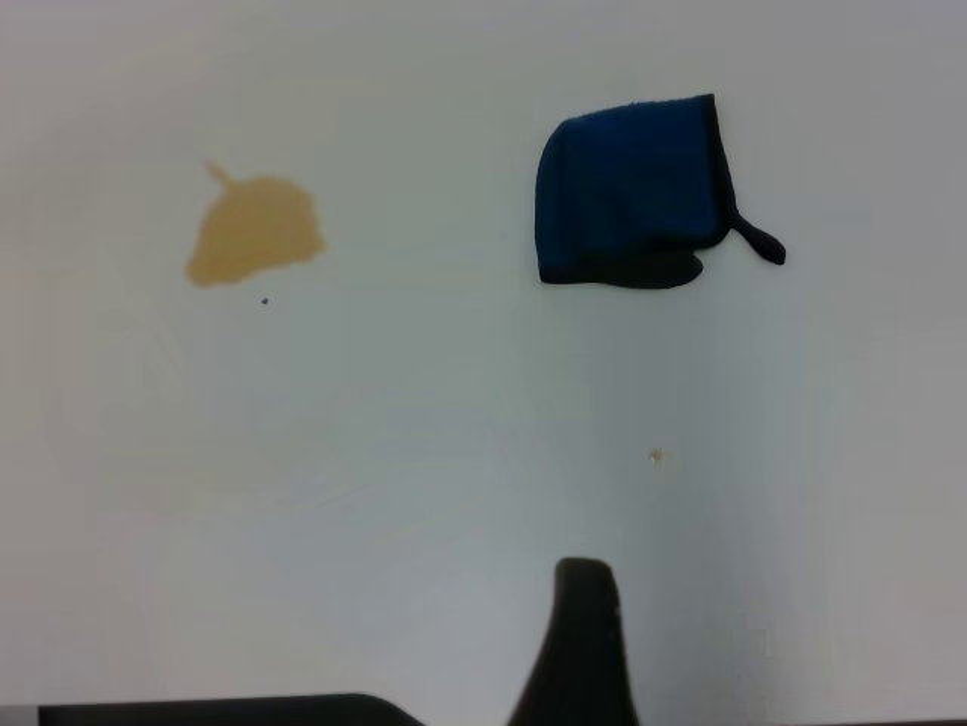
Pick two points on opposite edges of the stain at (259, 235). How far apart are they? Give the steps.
True span ≈ 8.6 cm
Opposite edges: (203, 224), (324, 249)
Span in pixels = √((324 − 203)² + (249 − 224)²) = 124 px
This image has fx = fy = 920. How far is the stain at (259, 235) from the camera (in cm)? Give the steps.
Depth = focal length × true span ÷ span in pixels = 920 × 8.6 ÷ 124 = 63.8 cm
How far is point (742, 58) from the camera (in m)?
0.621
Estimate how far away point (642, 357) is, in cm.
55.5
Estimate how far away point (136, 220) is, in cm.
62.3
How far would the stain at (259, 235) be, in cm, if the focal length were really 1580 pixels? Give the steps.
Depth = focal length × true span ÷ span in pixels = 1580 × 8.6 ÷ 124 = 109.6 cm
